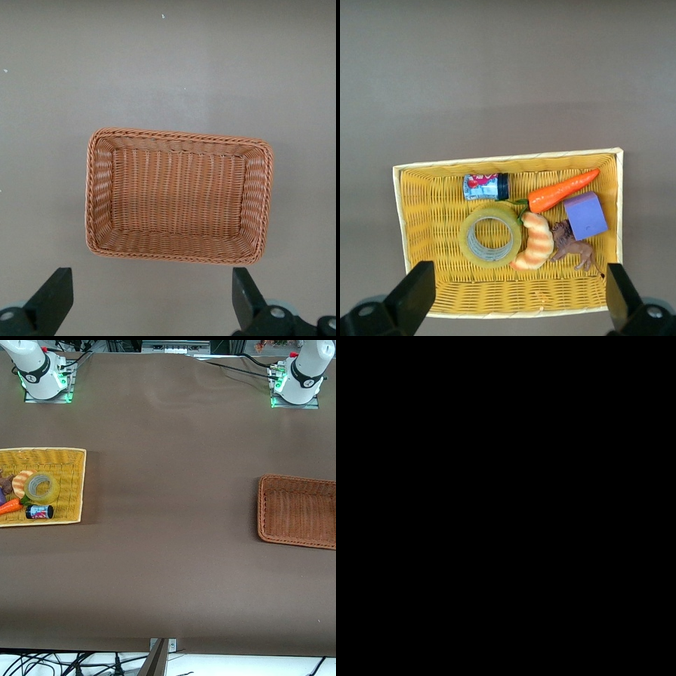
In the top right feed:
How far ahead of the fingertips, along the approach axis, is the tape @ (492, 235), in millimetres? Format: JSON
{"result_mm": 396}

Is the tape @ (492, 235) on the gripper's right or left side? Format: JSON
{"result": "left"}

